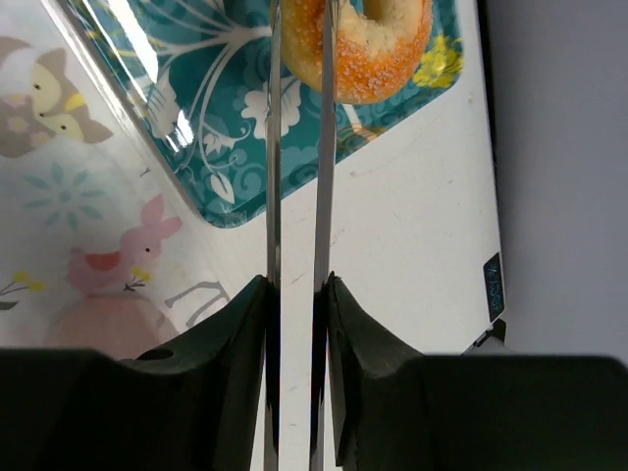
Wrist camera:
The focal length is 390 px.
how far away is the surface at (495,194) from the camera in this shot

45 cm

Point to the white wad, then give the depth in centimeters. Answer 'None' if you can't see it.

None

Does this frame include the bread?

yes

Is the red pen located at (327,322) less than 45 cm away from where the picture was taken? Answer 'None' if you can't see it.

None

